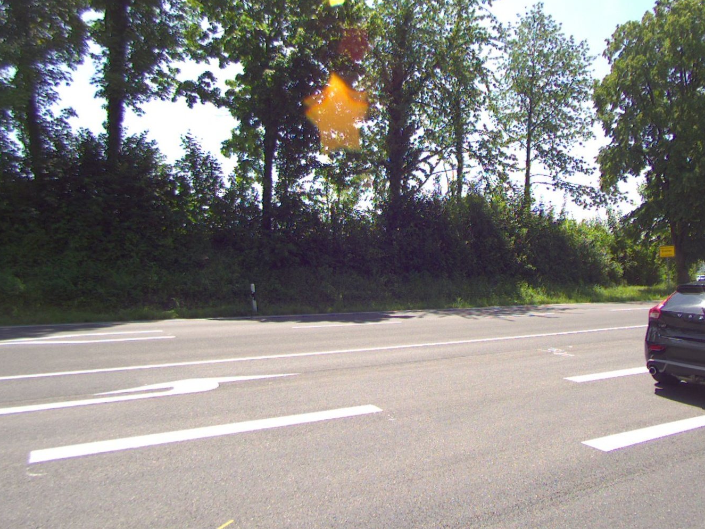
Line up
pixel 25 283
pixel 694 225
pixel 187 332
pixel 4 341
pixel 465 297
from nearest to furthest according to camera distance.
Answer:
pixel 4 341, pixel 187 332, pixel 25 283, pixel 465 297, pixel 694 225

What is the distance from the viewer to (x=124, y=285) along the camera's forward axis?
55.5 ft

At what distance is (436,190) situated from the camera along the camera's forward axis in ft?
87.6

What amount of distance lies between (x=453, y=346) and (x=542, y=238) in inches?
894

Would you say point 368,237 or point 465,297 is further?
point 368,237

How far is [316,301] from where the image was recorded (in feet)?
65.4

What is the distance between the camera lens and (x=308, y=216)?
2220 centimetres

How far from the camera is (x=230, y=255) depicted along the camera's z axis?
66.8 ft

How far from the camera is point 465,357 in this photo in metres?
7.99

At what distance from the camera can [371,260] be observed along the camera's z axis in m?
23.0

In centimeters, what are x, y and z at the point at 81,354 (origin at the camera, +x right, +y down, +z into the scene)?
(-401, 128, 792)

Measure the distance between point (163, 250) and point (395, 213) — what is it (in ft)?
34.8

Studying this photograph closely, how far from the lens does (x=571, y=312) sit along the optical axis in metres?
15.4

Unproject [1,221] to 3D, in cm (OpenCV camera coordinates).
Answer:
(-1086, -129, 1671)

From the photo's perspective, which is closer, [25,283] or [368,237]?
[25,283]

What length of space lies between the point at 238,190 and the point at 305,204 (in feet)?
12.1

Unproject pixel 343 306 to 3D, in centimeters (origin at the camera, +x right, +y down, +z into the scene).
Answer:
(-28, 136, 1773)

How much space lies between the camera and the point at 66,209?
58.6ft

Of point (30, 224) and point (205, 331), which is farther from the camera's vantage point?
point (30, 224)

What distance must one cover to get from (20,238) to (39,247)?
1.79 ft

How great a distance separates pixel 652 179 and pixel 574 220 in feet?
23.2

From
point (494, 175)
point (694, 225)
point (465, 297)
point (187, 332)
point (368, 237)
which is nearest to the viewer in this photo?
point (187, 332)

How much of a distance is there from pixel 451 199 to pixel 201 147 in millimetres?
15491
